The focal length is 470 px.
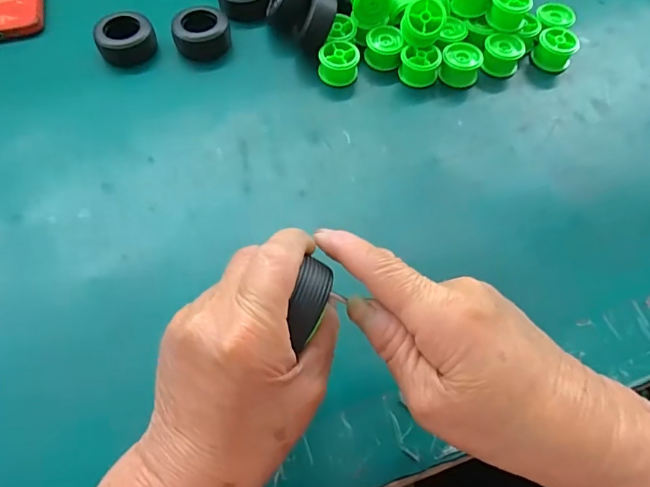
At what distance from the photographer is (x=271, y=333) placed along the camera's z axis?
0.176 metres

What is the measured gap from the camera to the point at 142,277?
31.1cm

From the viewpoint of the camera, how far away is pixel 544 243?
0.326 meters

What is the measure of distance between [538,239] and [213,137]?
0.830ft

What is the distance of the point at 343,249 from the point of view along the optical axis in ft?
0.676

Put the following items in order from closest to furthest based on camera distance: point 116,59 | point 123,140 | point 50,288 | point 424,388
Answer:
point 424,388 → point 50,288 → point 123,140 → point 116,59

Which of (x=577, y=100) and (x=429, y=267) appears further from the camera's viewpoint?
(x=577, y=100)

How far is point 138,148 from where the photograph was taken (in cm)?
36.8

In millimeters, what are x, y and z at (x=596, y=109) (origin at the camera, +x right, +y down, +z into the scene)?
(227, -112, 395)

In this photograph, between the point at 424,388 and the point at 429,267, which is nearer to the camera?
the point at 424,388

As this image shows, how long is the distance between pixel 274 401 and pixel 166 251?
17.5 centimetres

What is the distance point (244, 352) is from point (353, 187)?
8.23 inches

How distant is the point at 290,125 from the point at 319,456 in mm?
246

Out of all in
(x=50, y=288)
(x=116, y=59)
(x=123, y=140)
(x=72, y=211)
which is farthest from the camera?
(x=116, y=59)

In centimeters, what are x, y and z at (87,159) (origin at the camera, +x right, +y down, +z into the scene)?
(-18.2, -6.4, 36.1)

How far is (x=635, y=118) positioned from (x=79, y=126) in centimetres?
45.3

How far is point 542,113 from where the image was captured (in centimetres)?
39.3

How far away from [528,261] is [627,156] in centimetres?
13.3

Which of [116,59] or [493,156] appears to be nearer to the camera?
[493,156]

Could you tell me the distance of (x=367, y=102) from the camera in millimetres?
398

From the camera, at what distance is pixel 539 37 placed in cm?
41.4

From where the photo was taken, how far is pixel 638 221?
339mm

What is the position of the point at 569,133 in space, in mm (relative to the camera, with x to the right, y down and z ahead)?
(197, -89, 380)
